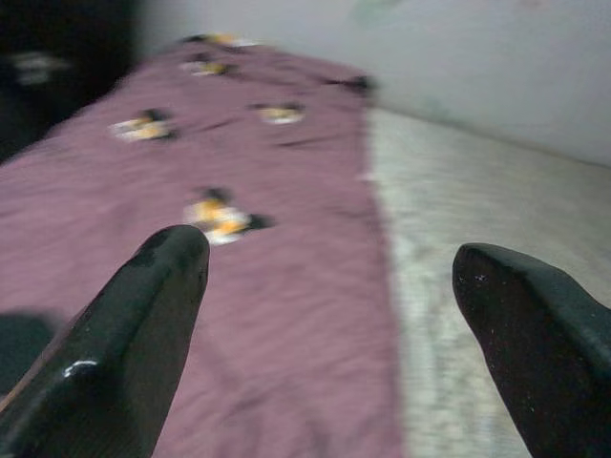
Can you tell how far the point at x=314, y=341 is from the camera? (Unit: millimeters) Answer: around 455mm
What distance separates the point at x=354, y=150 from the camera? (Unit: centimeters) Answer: around 89.1cm
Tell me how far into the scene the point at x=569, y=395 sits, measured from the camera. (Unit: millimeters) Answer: around 61mm
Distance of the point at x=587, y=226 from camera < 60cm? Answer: no
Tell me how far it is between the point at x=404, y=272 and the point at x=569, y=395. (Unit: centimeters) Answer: around 58.8cm
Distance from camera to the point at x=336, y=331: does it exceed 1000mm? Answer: no
